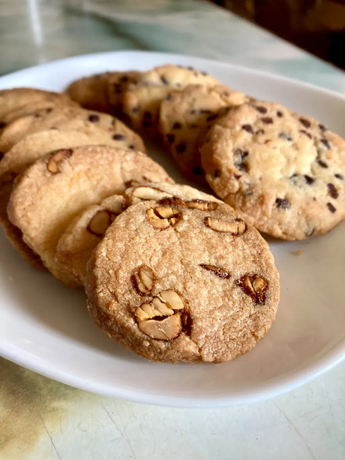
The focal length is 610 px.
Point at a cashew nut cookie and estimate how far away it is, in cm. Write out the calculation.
Pixel: (183, 281)
Opposite edges: (88, 266), (279, 297)
Span in the image = √((279 - 88)² + (297 - 266)²) = 193 px
Real span ≈ 5.3 cm
Depth = focal length × real span / span in the image = 610 × 5.3 / 193 = 16.8 cm
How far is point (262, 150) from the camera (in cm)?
21.5
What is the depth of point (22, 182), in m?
0.190
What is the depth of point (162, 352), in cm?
16.0
